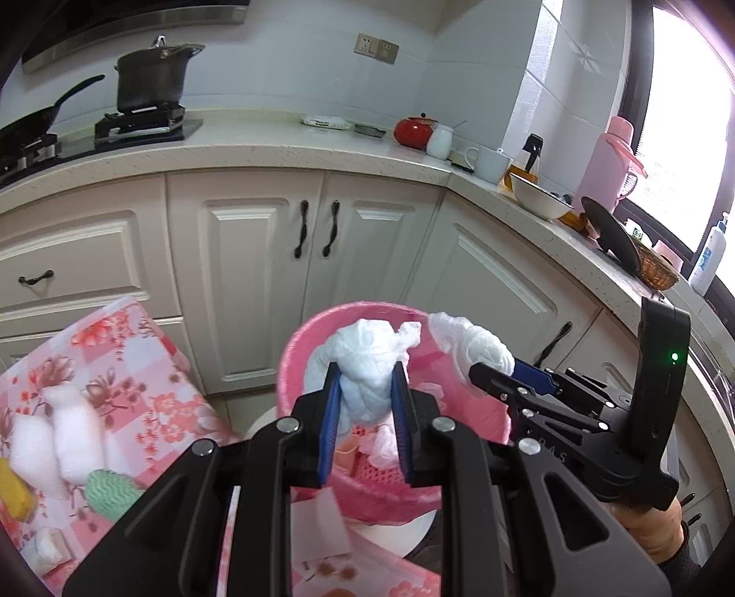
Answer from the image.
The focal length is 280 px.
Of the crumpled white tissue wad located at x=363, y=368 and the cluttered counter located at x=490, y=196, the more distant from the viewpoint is the cluttered counter.
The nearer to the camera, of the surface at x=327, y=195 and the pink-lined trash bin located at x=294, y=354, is the pink-lined trash bin located at x=294, y=354.
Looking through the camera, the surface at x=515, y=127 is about 65cm away.
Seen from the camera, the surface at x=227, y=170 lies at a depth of 40cm.
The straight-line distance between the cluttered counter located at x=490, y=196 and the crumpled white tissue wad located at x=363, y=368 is 50cm.
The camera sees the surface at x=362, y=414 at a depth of 12cm.
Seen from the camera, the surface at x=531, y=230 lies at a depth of 42cm.
